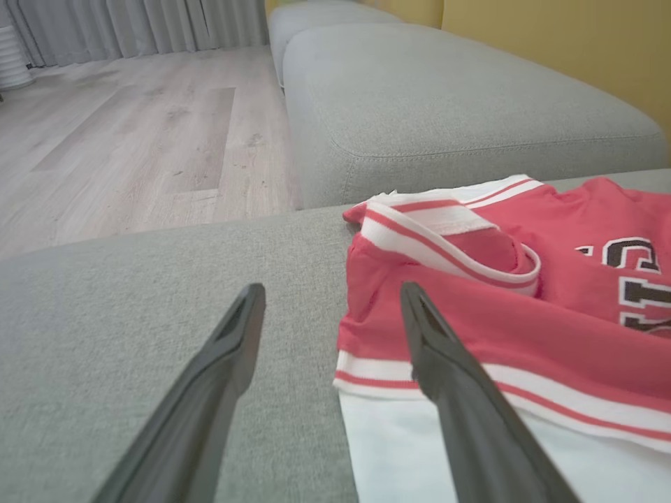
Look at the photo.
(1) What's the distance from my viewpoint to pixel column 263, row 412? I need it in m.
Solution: 0.145 metres
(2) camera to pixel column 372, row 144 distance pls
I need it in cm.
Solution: 47.2 centimetres
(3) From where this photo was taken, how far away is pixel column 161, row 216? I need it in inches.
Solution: 37.7 inches
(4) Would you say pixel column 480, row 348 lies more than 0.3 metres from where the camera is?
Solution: No
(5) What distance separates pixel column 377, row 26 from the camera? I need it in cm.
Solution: 112.3 centimetres
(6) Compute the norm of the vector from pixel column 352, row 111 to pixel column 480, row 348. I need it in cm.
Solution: 48.1 centimetres
